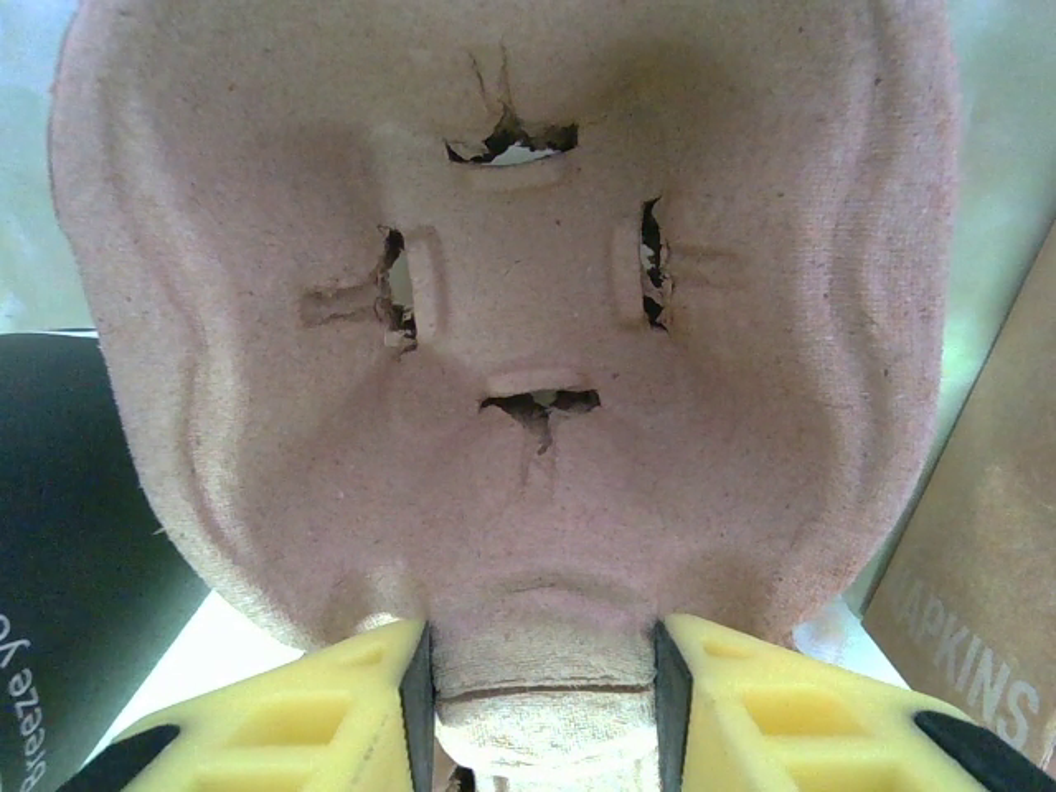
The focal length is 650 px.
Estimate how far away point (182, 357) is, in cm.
8.2
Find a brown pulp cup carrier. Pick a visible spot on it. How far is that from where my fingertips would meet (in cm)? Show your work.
Where the fingertips would meet: pixel (544, 648), depth ≈ 9.3 cm
Brown pulp cup carrier: pixel (513, 330), depth ≈ 11.6 cm
Ahead = object depth - fingertip depth = 11.6 - 9.3 = 2.3 cm
Right of the fingertips ≈ -0.5 cm
Down from the fingertips ≈ -4.8 cm
Distance = √(ahead² + right² + down²) = √(2.3² + (-0.5)² + (-4.8)²) = 5.3 cm
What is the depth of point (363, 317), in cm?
10.6
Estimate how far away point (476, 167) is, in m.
0.109
